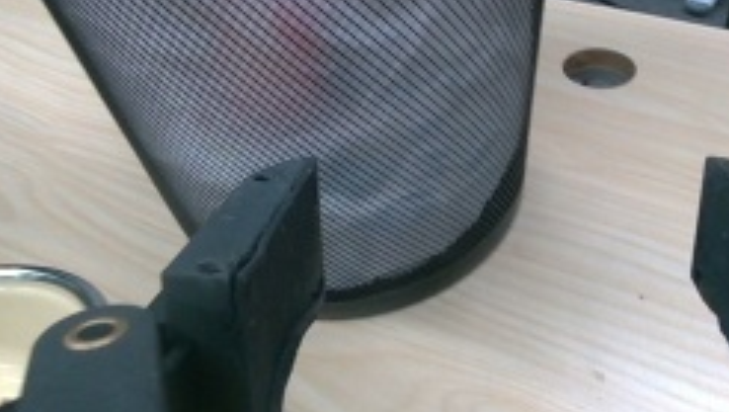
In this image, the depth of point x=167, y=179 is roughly 28 cm.
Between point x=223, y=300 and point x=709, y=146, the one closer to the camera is point x=223, y=300.
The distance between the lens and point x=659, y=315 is 29 cm.
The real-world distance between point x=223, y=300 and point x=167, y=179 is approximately 22 cm.
